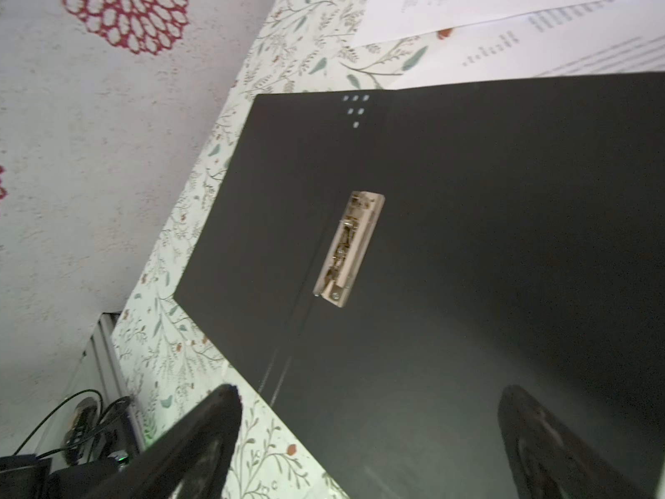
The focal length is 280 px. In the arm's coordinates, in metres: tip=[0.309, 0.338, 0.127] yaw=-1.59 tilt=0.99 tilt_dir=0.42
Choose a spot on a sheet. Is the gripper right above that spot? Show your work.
Sheet: at (394, 19)
Where the gripper would land: (458, 383)
Error right in the image ≈ -0.026 m
Error up in the image ≈ 0.344 m
Image right, in the arm's axes = (cos(yaw), sin(yaw)) = (cos(-1.59), sin(-1.59)) = (-0.019, -1.000)
Image up, in the arm's axes = (-sin(yaw), cos(yaw)) = (1.000, -0.019)
Move = error right * image right + error up * image up = -0.026 * (-0.019, -1.000) + 0.344 * (1.000, -0.019) = (0.344, 0.019) m
New position = tip + move = (0.309, 0.338) + (0.344, 0.019) = (0.653, 0.357) m
Distance to move = sqrt(0.344^2 + 0.019^2) = 0.345 m
Lined up (within 0.02 m)? 0.345 >= 0.02, so no
